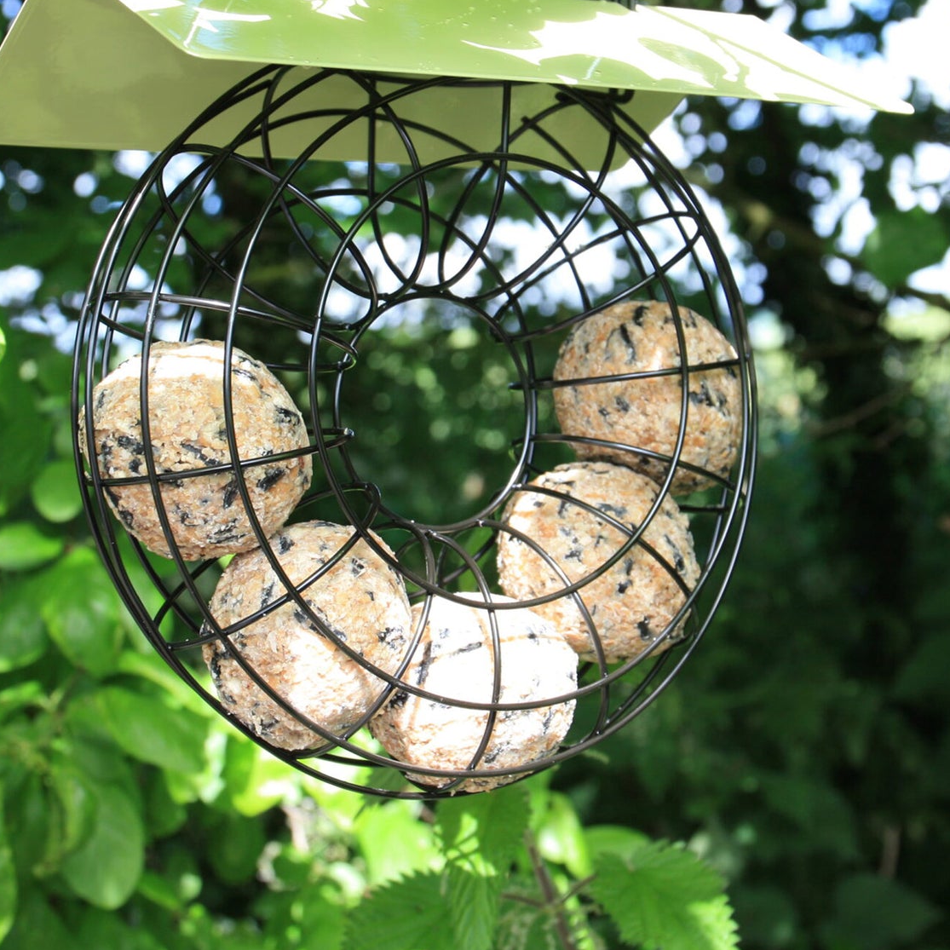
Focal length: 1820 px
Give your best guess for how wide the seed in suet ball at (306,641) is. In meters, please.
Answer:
approx. 0.059 m
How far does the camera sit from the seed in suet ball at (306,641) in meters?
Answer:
approx. 0.474 m
